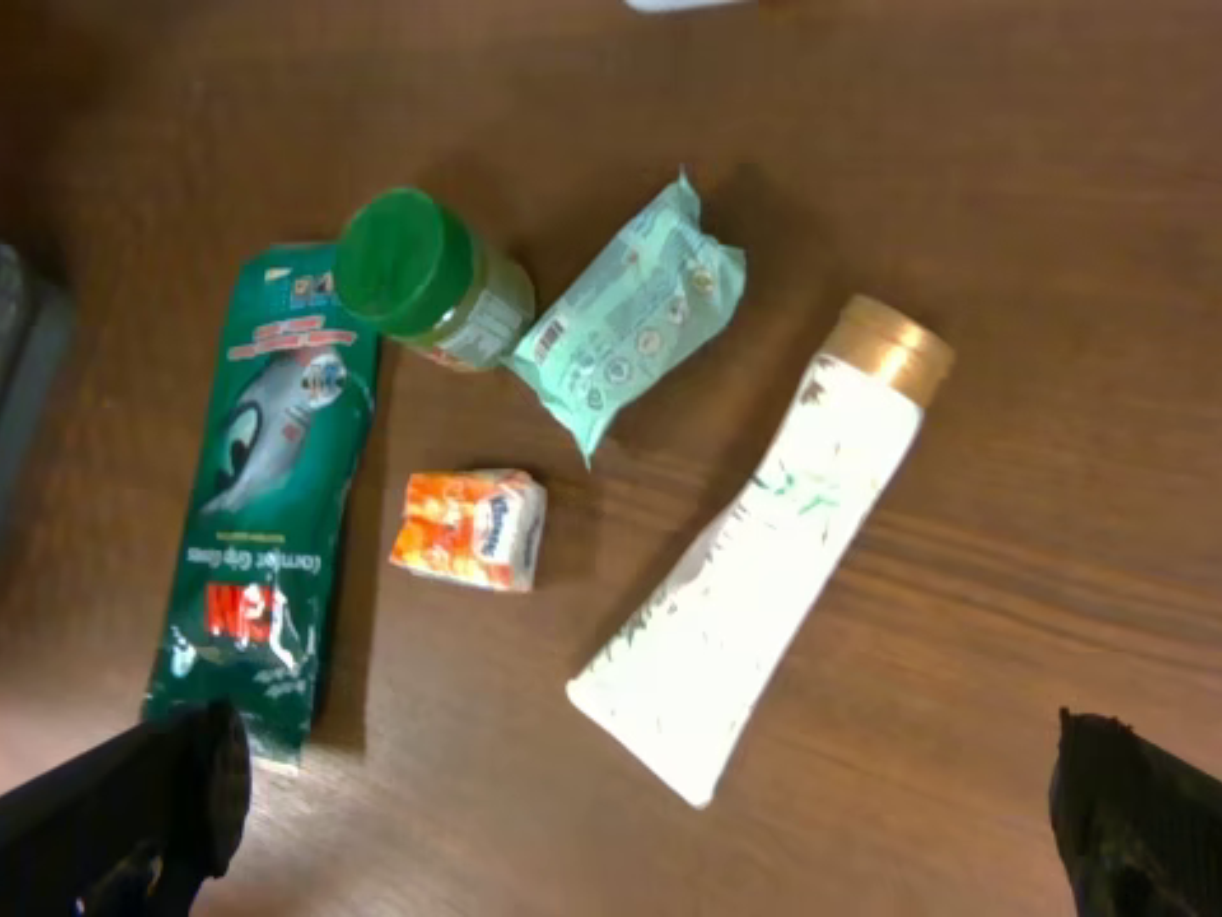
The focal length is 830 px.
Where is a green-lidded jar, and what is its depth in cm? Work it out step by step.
Pixel: (428, 284)
Endpoints: (350, 221), (513, 348)
Span in the image = √((513 − 350)² + (348 − 221)²) = 207 px
True span ≈ 9.9 cm
Distance from the camera = focal length × true span / span in the image = 830 × 9.9 / 207 = 39.7 cm
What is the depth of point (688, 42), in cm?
44.8
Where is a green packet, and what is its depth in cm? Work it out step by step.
Pixel: (650, 301)
Endpoints: (546, 403), (713, 239)
Span in the image = √((713 − 546)² + (403 − 239)²) = 234 px
True span ≈ 11.2 cm
Distance from the camera = focal length × true span / span in the image = 830 × 11.2 / 234 = 39.7 cm
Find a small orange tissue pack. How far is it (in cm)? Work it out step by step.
Pixel: (474, 510)
Endpoints: (458, 582), (482, 473)
Span in the image = √((482 − 458)² + (582 − 473)²) = 112 px
True span ≈ 5.4 cm
Distance from the camera = focal length × true span / span in the image = 830 × 5.4 / 112 = 40.0 cm
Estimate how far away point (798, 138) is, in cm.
40.6
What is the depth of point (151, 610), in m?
0.520
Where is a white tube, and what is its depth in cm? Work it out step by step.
Pixel: (668, 689)
Endpoints: (631, 753), (936, 338)
Span in the image = √((936 − 631)² + (753 − 338)²) = 515 px
True span ≈ 21.2 cm
Distance from the camera = focal length × true span / span in the image = 830 × 21.2 / 515 = 34.2 cm
